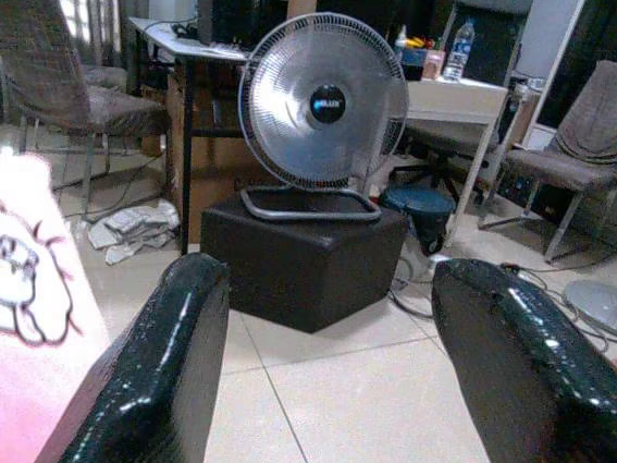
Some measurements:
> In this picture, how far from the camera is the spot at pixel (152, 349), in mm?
63 mm
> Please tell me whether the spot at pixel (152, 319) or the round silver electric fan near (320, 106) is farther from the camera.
the round silver electric fan near (320, 106)
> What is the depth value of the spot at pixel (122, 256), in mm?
1389 mm
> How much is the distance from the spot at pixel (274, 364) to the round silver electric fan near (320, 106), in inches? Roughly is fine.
26 in
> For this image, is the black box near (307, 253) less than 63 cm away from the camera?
no
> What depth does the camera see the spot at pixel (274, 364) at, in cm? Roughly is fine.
109 cm
